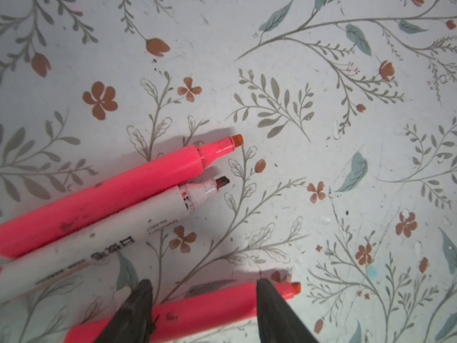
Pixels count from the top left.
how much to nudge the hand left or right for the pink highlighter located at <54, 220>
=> Left 65 millimeters
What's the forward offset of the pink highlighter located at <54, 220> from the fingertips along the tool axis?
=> 9 millimeters
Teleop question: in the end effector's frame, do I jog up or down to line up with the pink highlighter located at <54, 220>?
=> Up
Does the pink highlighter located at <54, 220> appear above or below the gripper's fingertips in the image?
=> Above
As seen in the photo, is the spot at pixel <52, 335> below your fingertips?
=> Yes
